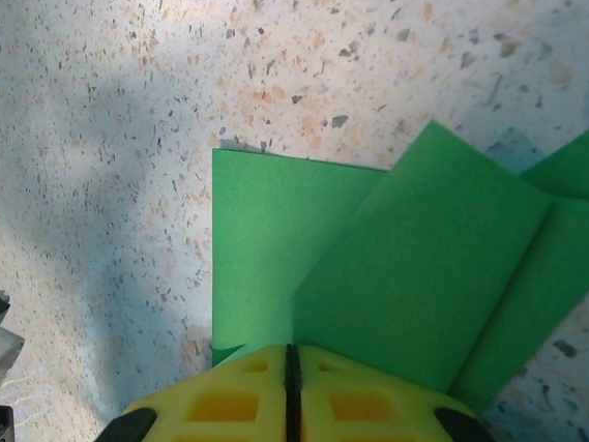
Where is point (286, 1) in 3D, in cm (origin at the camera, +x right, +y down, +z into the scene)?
(-0.2, -4.5, 8.3)

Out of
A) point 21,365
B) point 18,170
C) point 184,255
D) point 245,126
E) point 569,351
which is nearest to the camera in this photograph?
point 569,351

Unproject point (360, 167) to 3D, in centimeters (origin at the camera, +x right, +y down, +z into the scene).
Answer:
(1.3, -1.0, 7.7)

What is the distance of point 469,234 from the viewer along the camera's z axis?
63 millimetres

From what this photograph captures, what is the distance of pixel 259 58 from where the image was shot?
3.54 inches

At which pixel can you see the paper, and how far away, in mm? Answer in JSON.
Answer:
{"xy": [411, 263], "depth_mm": 69}

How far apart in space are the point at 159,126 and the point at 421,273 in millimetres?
88

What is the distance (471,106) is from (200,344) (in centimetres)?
9.9

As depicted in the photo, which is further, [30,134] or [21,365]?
[21,365]

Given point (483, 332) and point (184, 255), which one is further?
point (184, 255)

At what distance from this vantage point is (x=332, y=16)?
3.00 inches

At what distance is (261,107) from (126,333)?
0.110 metres

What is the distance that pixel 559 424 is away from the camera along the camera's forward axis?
6.2cm

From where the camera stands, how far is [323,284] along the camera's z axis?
82mm

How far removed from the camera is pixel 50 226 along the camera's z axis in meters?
0.194

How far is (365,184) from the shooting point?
75mm

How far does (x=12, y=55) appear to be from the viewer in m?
0.194
